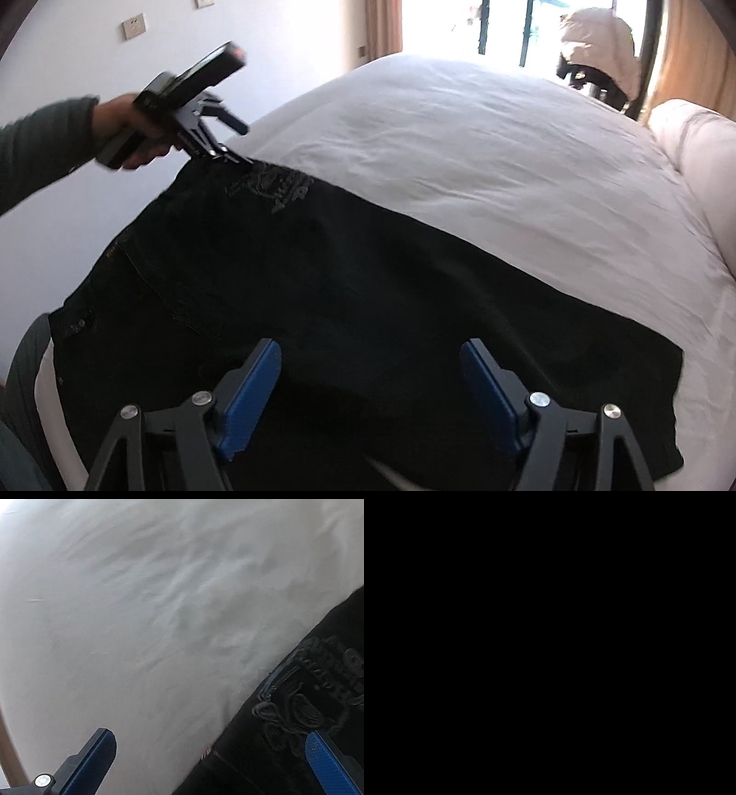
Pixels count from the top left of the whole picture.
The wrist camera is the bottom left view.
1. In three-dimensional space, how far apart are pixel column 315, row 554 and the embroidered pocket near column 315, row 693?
0.148 meters.
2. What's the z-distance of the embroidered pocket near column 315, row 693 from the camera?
0.146 meters.
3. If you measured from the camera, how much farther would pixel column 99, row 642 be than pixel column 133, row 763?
0.043 meters.
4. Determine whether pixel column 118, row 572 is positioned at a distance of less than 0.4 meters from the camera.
Yes.
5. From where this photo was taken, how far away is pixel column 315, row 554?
0.198 meters.
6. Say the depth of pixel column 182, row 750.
0.158 meters.
